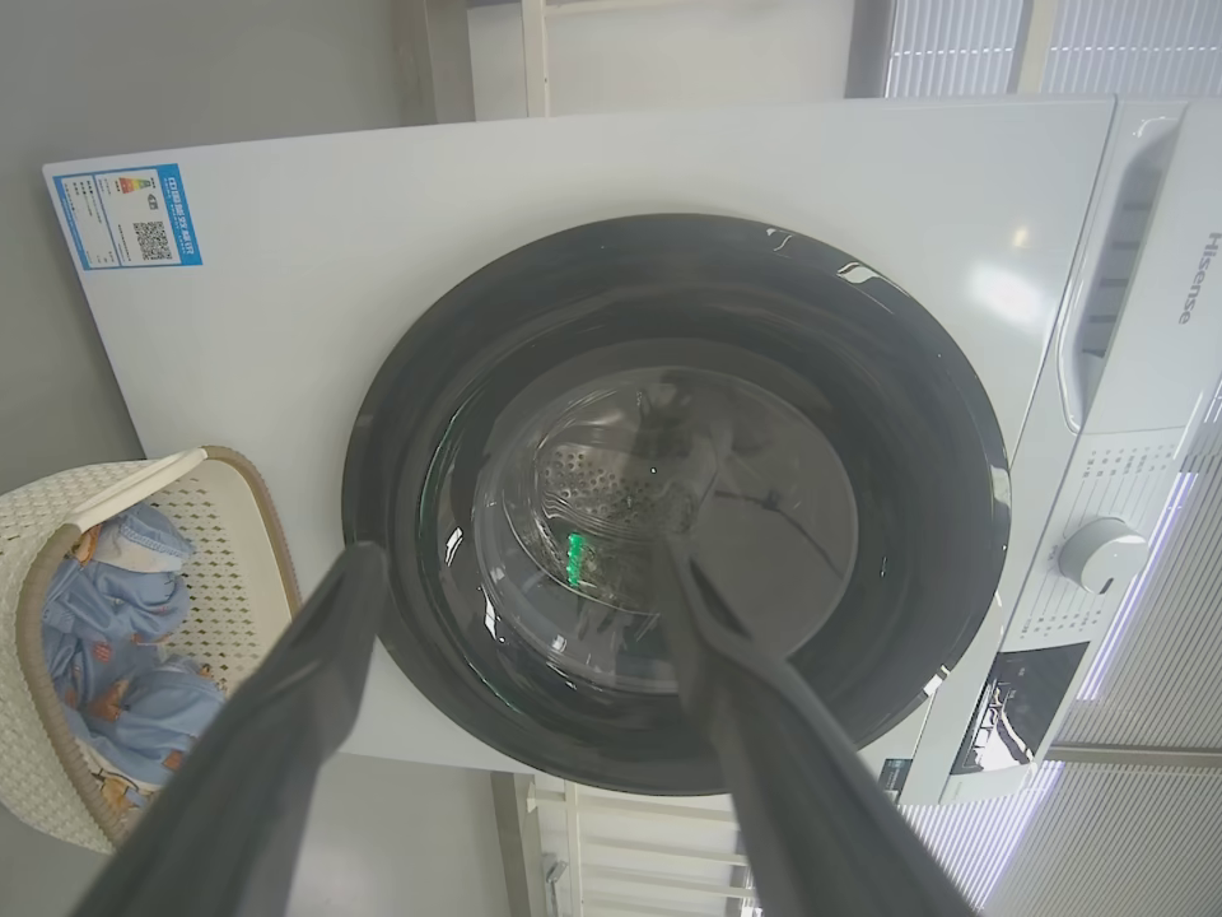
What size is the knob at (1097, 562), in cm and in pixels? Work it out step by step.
True size: about 5.3 cm
Endpoints: (1079, 585), (1128, 525)
Size in the image = sqrt((1128 - 1079)^2 + (585 - 525)^2) = 77 px
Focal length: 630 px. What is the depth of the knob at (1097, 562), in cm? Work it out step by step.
Depth = focal length * true size / size in the image = 630 * 5.3 / 77 = 43.4 cm
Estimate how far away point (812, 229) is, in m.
0.372
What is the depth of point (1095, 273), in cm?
36.6
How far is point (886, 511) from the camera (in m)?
0.438
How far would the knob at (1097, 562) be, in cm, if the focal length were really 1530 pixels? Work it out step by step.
Depth = focal length * true size / size in the image = 1530 * 5.3 / 77 = 105.3 cm
